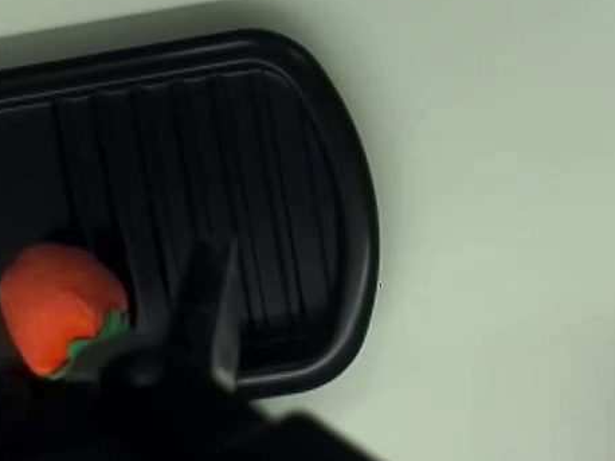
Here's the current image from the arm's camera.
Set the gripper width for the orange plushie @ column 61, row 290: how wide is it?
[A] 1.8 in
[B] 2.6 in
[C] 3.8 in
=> A
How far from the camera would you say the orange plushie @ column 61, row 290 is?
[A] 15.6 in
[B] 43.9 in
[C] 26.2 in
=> A
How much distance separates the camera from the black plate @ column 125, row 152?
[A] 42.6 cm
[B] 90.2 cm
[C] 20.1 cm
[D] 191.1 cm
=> A
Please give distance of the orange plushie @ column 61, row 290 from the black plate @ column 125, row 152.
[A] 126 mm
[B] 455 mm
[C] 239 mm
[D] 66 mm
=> D
